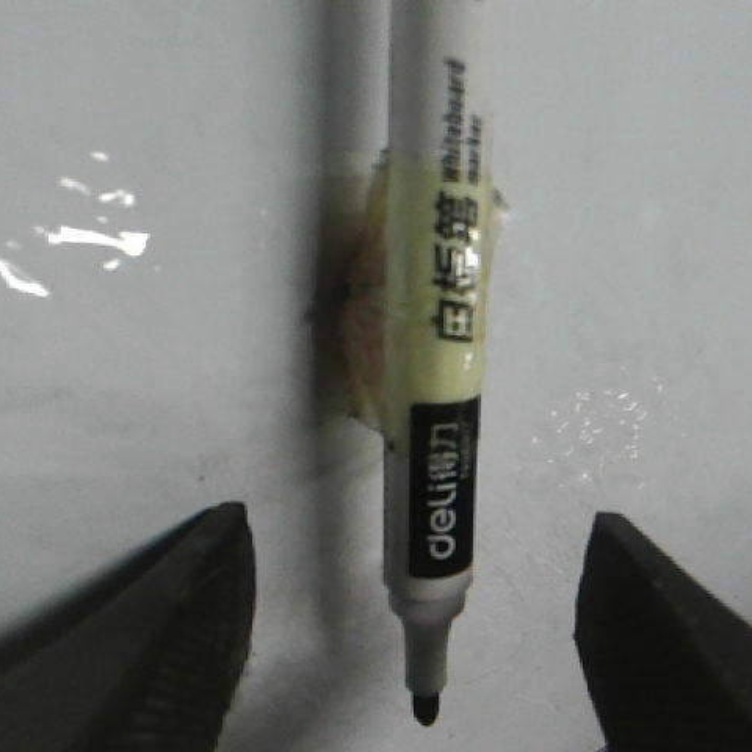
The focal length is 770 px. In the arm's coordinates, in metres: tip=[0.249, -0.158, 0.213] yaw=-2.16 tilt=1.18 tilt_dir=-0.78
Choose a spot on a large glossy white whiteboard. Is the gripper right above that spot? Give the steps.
Large glossy white whiteboard: pixel (732, 206)
Spot straight below the gripper: (410, 570)
Error right in the picture ~ 0.069 m
Error up in the picture ~ 0.098 m
Picture right, in the arm's axes = (cos(yaw), sin(yaw)) = (cos(-2.16), sin(-2.16)) = (-0.556, -0.831)
Picture up, in the arm's axes = (-sin(yaw), cos(yaw)) = (0.831, -0.556)
Move = error right * picture right + error up * picture up = 0.069 * (-0.556, -0.831) + 0.098 * (0.831, -0.556) = (0.043, -0.112) m
Target = tip + move = (0.249, -0.158) + (0.043, -0.112) = (0.292, -0.270) m
Distance to move = sqrt(0.043**2 + (-0.112)**2) = 0.120 m
Lined up (within 0.02 m)? 0.120 >= 0.02, so no
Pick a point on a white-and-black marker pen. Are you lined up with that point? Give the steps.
White-and-black marker pen: pixel (437, 394)
Spot straight below the gripper: (410, 570)
Error right in the picture ~ -0.007 m, ignoring height (the point only appears right of the landing spot because of the viewpoint)
Error up in the picture ~ 0.017 m
Picture right, in the arm's axes = (cos(yaw), sin(yaw)) = (cos(-2.16), sin(-2.16)) = (-0.556, -0.831)
Picture up, in the arm's axes = (-sin(yaw), cos(yaw)) = (0.831, -0.556)
Move = error right * picture right + error up * picture up = -0.007 * (-0.556, -0.831) + 0.017 * (0.831, -0.556) = (0.018, -0.004) m
Target = tip + move = (0.249, -0.158) + (0.018, -0.004) = (0.267, -0.162) m
Distance to move = sqrt(0.018**2 + (-0.004)**2) = 0.018 m
Lined up (within 0.02 m)? 0.018 < 0.02, so yes
